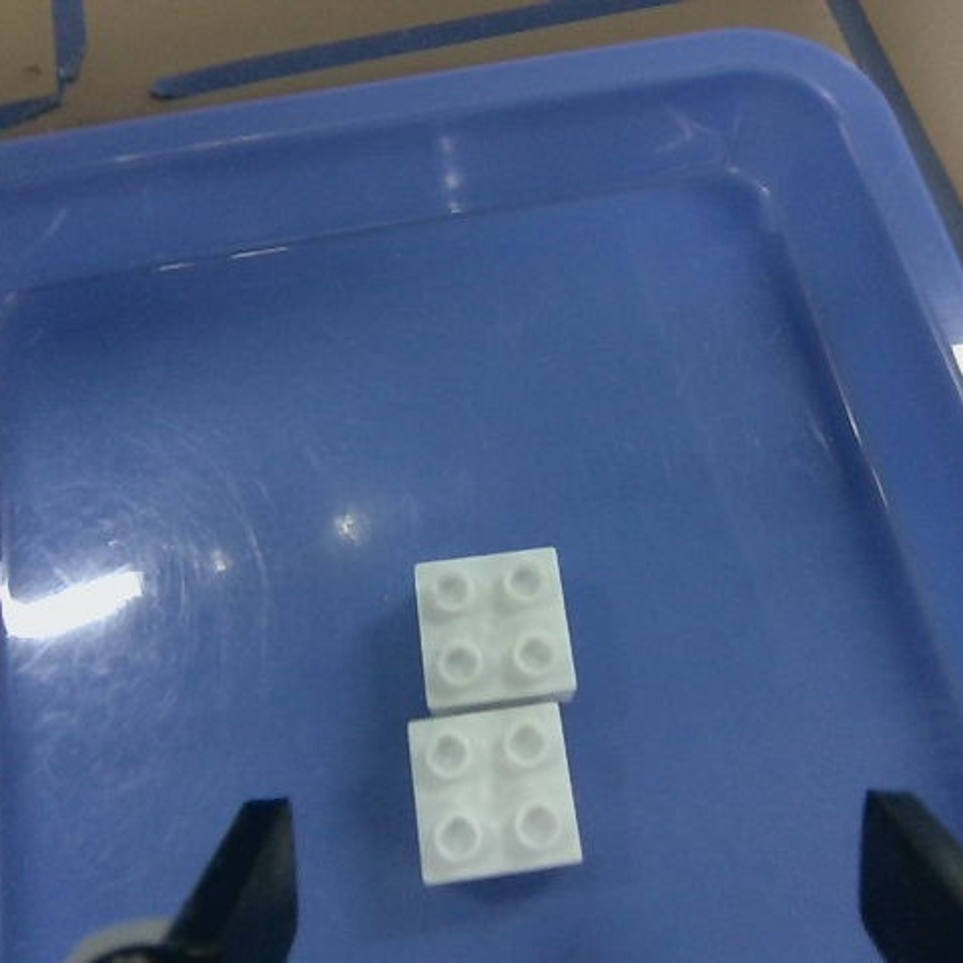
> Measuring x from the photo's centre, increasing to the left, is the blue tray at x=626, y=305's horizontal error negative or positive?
negative
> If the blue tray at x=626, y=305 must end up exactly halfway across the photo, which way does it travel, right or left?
left
